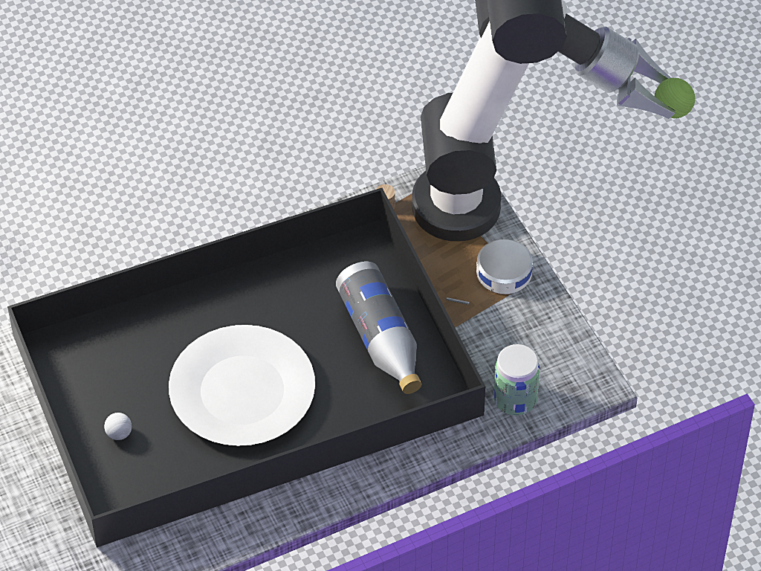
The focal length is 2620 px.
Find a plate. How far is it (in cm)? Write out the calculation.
Location: (241, 385)
Edges: (169, 385), (314, 385)
Size in the image = 314 − 169 = 145 px
True size ≈ 21.5 cm
Distance = focal length × true size / size in the image = 2620 × 21.5 / 145 = 388.5 cm
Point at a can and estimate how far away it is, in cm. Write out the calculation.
Location: (504, 266)
Edges: (476, 266), (532, 266)
Size in the image = 532 − 476 = 56 px
True size ≈ 8.5 cm
Distance = focal length × true size / size in the image = 2620 × 8.5 / 56 = 397.7 cm
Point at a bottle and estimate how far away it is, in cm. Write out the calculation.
Location: (380, 323)
Edges: (362, 339), (404, 318)
Size in the image = √((404 − 362)² + (339 − 318)²) = 47 px
True size ≈ 6.9 cm
Distance = focal length × true size / size in the image = 2620 × 6.9 / 47 = 384.6 cm
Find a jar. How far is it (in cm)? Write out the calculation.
Location: (516, 380)
Edges: (495, 378), (538, 381)
Size in the image = √((538 − 495)² + (381 − 378)²) = 43 px
True size ≈ 6.2 cm
Distance = focal length × true size / size in the image = 2620 × 6.2 / 43 = 377.8 cm
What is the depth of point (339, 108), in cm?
536.5
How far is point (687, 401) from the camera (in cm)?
492.7
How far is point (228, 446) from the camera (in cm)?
381.8
